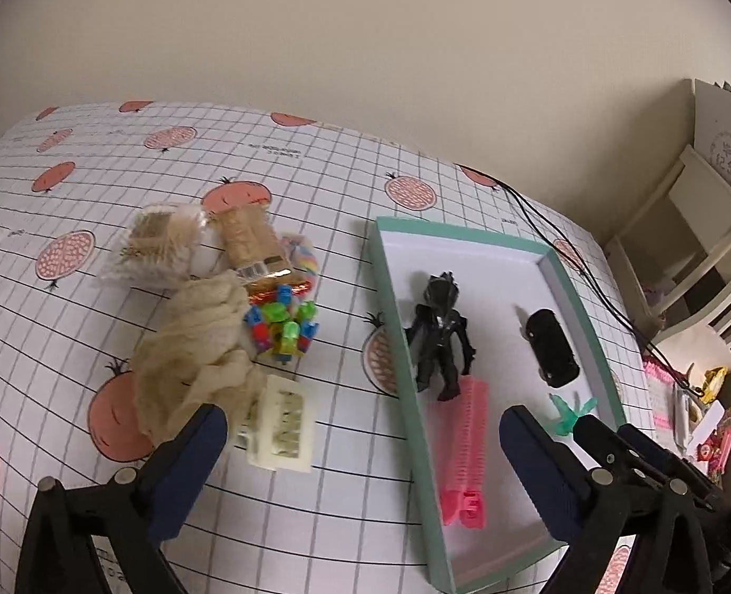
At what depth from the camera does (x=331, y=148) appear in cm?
39.0

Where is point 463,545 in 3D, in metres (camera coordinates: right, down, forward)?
(0.068, 0.167, 0.164)

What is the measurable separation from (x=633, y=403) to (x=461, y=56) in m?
0.521

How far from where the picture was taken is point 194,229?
0.228m

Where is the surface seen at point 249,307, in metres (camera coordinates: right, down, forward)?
(-0.069, 0.006, 0.184)

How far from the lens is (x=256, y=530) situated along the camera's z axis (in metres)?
0.145

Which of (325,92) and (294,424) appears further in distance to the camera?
(325,92)

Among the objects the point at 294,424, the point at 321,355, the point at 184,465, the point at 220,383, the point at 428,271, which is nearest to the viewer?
the point at 184,465

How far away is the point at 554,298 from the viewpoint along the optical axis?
0.337 metres

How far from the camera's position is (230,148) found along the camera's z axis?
342 mm

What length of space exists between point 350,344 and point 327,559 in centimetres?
15.1

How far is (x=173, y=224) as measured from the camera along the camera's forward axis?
215 millimetres

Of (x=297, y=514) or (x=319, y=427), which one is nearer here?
(x=297, y=514)

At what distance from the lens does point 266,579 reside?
12.7 cm

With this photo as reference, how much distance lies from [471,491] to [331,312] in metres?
0.164

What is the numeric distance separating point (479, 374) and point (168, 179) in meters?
0.362

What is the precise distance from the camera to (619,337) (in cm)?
34.8

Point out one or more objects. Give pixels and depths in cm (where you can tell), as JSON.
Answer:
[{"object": "teal-rimmed white tray", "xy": [382, 290], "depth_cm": 25.4}, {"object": "pink hair roller", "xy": [463, 448], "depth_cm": 18.7}, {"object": "black toy car", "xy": [552, 346], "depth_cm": 26.0}, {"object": "cream clip", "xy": [281, 430], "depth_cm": 15.7}, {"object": "pomegranate-print tablecloth", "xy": [73, 248]}]
